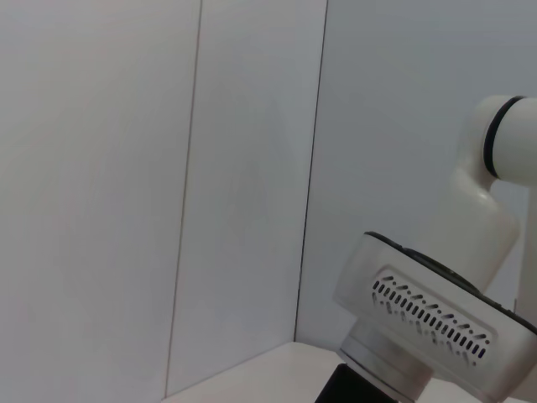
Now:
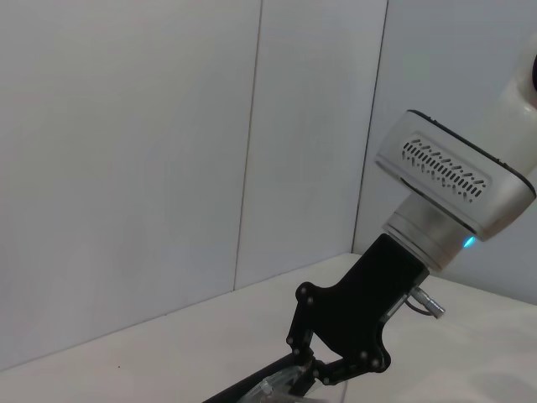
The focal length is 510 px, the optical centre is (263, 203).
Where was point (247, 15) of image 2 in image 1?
[178, 98]
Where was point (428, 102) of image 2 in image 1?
[363, 184]
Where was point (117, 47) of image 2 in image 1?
[29, 130]
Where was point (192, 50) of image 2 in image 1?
[117, 134]
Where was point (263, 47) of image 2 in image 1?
[196, 130]
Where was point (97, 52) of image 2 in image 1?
[4, 136]
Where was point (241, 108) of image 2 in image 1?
[172, 193]
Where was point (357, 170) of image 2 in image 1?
[296, 252]
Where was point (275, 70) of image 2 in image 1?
[209, 154]
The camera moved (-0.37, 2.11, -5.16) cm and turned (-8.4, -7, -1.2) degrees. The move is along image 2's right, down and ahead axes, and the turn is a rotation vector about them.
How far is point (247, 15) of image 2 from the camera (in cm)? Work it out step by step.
In image 1: (178, 98)
Lens distortion: small
Without the rotation = (178, 98) rotated by (8.4, 7, 1.2) degrees = (242, 18)
Parallax in x = 242 - 247 = -5 px, too small to triangulate
Depth ≈ 67.5 cm
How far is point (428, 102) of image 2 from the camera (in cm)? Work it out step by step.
In image 1: (363, 184)
Lens distortion: small
Without the rotation = (363, 184) rotated by (8.4, 7, 1.2) degrees = (433, 109)
Parallax in y = 109 - 102 = 7 px, too small to triangulate
Depth ≈ 95.1 cm
